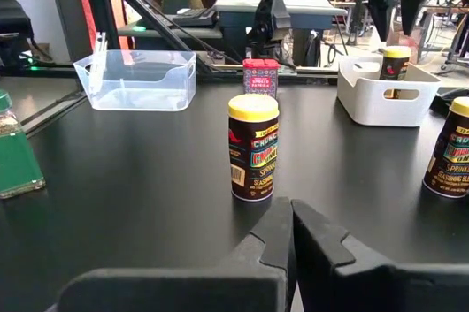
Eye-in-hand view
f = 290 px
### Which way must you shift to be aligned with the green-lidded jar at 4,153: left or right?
left

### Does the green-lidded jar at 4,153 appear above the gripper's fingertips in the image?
yes

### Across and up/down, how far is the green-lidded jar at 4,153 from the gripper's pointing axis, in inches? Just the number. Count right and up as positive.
[-11.1, -1.6]

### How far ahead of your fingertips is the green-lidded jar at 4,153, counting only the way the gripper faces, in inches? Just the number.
7.3

